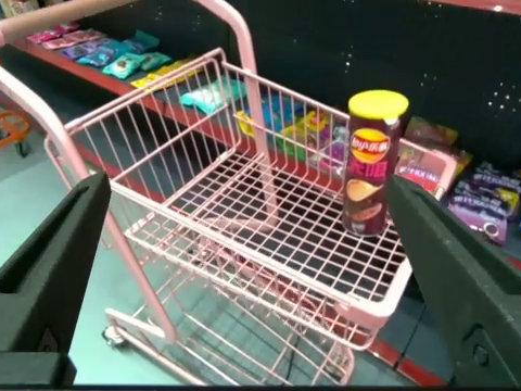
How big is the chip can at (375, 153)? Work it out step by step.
Physical size ≈ 20.6 cm
Opposite edges: (370, 234), (379, 90)
Apparent size = sqrt((379 - 370)^2 + (234 - 90)^2) = 144 px
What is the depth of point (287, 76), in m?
1.047
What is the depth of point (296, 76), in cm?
102.8
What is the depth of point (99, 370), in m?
0.991
